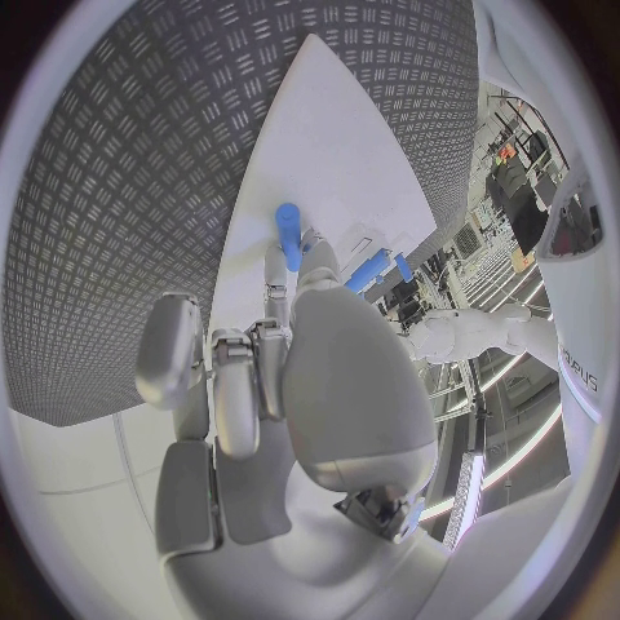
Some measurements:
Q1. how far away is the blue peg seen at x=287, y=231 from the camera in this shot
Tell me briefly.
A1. Depth: 4.0 inches.

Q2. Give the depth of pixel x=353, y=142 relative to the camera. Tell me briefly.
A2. The camera is 3.2 inches from pixel x=353, y=142.

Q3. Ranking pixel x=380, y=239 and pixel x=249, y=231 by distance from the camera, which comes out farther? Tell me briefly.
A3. I'd go with pixel x=380, y=239.

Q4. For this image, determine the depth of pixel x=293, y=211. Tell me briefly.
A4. Pixel x=293, y=211 sits about 3.8 inches away.

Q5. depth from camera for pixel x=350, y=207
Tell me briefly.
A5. The camera is 5.1 inches from pixel x=350, y=207.

